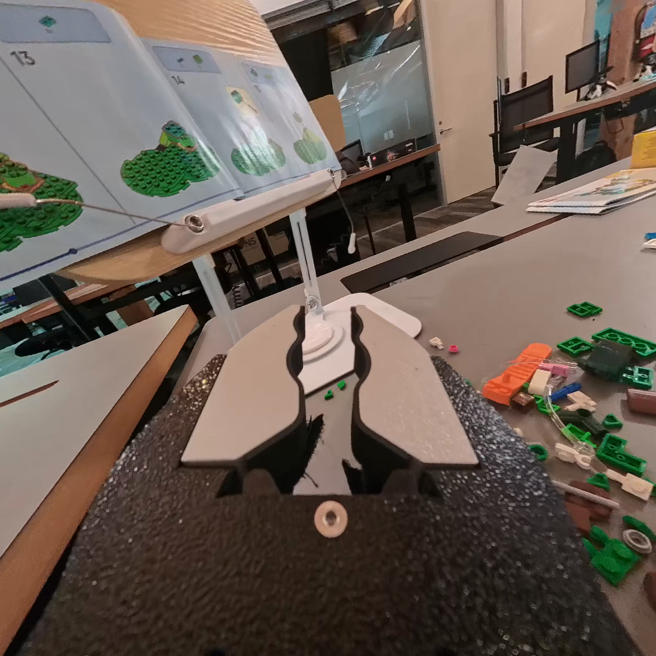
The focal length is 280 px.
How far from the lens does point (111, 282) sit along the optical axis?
6.26 inches

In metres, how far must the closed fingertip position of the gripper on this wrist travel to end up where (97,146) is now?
0.16

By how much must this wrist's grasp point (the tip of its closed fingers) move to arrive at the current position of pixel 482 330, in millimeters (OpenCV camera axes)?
(145, 12, 114)

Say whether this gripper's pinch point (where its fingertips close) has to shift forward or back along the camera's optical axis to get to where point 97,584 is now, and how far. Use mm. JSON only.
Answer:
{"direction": "back", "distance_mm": 99}

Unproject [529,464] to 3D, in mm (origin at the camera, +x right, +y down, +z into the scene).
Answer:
(46, 31, 62)

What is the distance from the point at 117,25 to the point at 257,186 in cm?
11.8

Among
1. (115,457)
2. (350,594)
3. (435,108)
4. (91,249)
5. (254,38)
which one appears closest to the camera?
(350,594)

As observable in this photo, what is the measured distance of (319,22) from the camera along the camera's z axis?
9.602ft

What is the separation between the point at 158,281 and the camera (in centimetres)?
181.9

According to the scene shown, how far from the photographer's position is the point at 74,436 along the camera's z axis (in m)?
0.23

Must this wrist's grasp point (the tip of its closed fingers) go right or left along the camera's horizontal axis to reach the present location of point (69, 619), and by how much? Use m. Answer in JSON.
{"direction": "left", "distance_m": 0.039}

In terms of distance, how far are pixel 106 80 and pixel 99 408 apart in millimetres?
261

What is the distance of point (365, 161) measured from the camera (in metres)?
2.06

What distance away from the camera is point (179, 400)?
7.7cm

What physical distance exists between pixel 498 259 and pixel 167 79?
15.72 inches

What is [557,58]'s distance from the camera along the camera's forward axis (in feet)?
11.32

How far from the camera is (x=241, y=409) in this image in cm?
7.5

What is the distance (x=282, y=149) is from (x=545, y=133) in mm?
3104

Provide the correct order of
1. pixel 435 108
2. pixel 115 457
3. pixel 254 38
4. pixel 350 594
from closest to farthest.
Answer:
pixel 350 594 < pixel 115 457 < pixel 254 38 < pixel 435 108

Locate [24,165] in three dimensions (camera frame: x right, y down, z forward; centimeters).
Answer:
(-14.9, -8.0, 13.5)

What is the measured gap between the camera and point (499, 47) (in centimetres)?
328.7

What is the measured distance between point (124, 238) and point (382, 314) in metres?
0.26

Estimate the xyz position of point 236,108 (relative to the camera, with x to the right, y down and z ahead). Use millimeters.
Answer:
(-81, -195, 245)

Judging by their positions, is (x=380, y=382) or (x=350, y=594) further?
(x=380, y=382)

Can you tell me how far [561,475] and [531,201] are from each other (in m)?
0.59

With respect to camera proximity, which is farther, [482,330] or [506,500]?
[482,330]

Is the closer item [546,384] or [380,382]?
[380,382]
